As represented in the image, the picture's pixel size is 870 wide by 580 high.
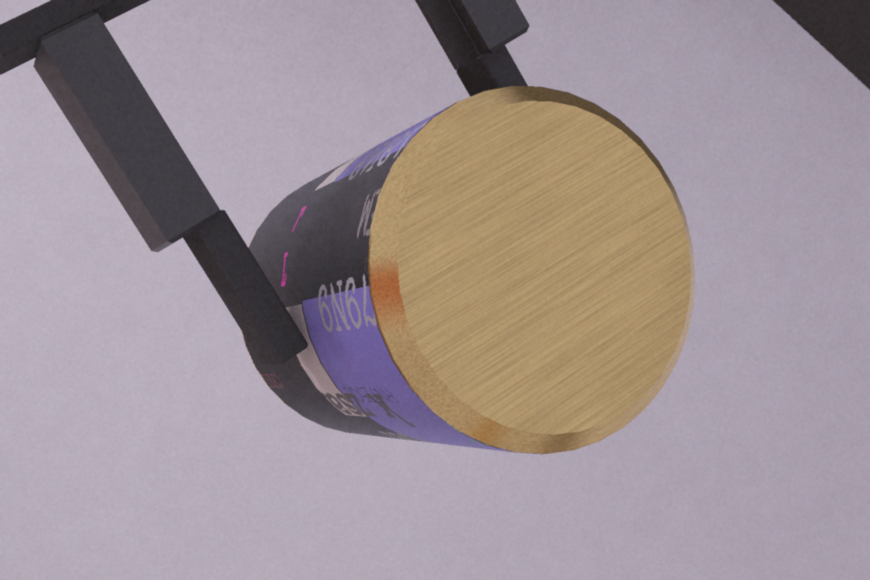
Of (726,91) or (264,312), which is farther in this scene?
(726,91)

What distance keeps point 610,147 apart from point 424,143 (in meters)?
0.040

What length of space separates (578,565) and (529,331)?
392mm

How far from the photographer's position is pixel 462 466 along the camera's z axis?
0.603m

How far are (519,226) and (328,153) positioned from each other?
1.503 feet

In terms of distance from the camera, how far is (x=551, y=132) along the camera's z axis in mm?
226

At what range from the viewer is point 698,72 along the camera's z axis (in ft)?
2.254

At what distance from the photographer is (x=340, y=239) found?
230 millimetres

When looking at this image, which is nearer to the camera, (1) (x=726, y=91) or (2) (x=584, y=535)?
(2) (x=584, y=535)

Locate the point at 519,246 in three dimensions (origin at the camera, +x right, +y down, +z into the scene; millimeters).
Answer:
(16, -9, 221)

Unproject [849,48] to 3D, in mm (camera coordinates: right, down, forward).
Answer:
(359, -209, 983)

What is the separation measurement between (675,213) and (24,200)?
0.511 m

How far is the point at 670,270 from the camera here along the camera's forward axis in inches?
9.25

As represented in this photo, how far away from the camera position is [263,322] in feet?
0.814

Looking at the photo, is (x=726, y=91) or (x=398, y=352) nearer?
(x=398, y=352)

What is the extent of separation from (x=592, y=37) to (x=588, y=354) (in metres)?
0.503

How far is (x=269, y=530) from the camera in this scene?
1.941 ft

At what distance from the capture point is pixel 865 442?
0.608 metres

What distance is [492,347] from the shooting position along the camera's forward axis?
217 millimetres

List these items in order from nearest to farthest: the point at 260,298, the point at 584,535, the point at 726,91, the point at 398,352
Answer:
the point at 398,352 → the point at 260,298 → the point at 584,535 → the point at 726,91

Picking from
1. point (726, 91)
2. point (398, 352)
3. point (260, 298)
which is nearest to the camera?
point (398, 352)

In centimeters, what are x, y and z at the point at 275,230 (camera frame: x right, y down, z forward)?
(-4.0, -1.5, 28.6)

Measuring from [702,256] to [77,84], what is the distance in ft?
1.541
